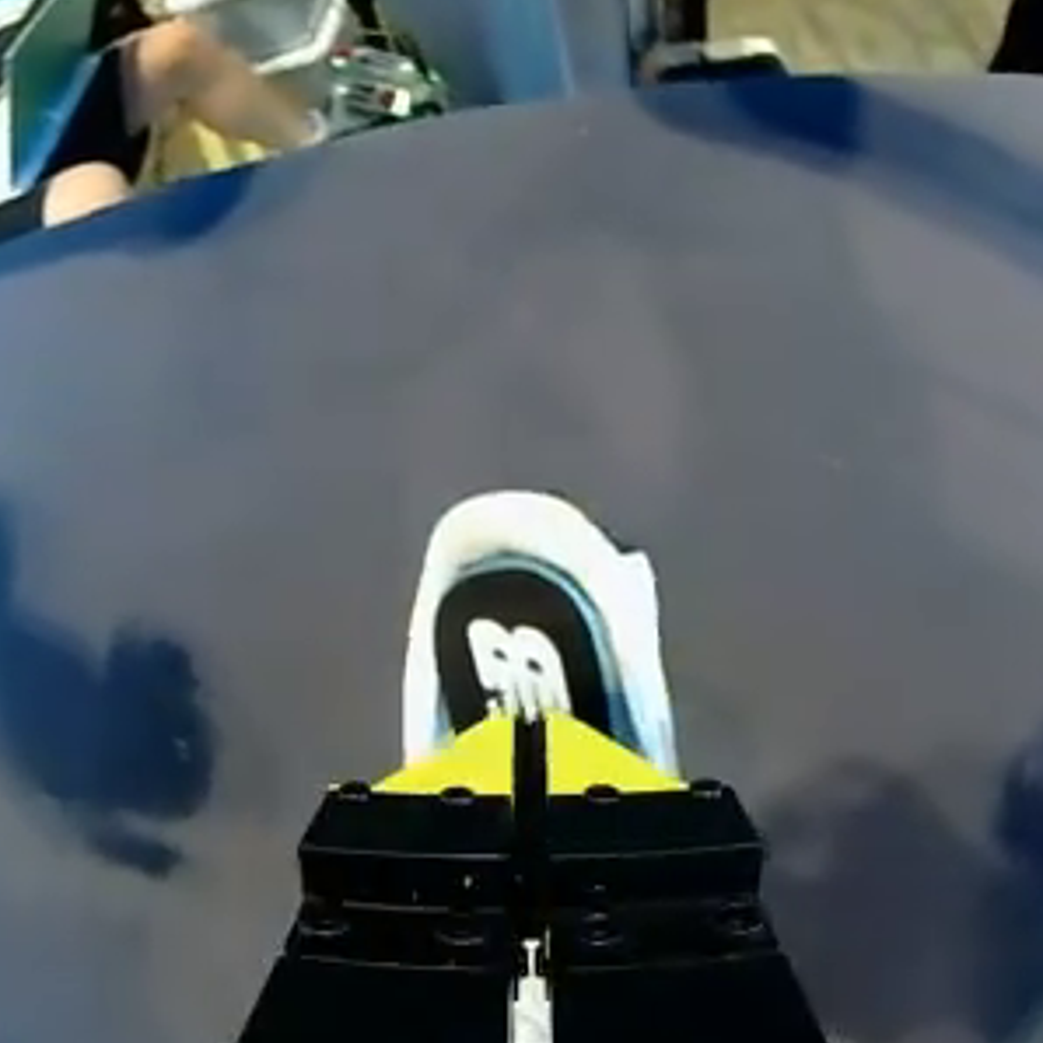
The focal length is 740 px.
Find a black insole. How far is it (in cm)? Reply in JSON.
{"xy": [488, 607], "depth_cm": 24.2}
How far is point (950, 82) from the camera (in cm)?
43.2
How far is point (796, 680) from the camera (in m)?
0.298
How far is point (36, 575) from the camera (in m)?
0.384
